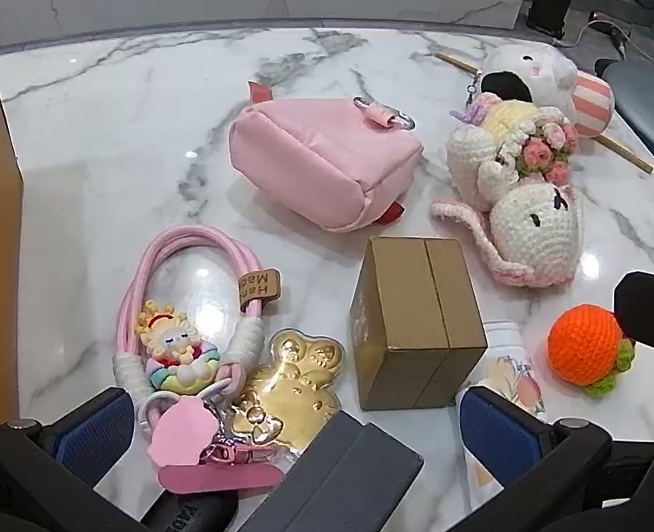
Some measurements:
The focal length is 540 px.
1. Depth estimate for the point at (232,14), please. In inches, please. Round it.
50
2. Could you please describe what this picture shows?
The picture shows a marble-patterned surface holding a pink pouch, a small cardboard box, crocheted items, a gold bear-shaped object and a pink looped strap with charms, with dark gripper parts visible at the lower edge.
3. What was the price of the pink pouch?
The photo does not reveal its price.
4. Give me the depth of the soft pink fabric pouch at (323,162). In inches, please. Round it.
10
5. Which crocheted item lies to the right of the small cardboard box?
The orange ball with green trim.
6. How far away does the point at (417,325) sit from the point where this was shot? In inches, please. Round it.
8
7. In this picture, how far from the camera is the point at (103,182)? In inches, please. Round it.
13
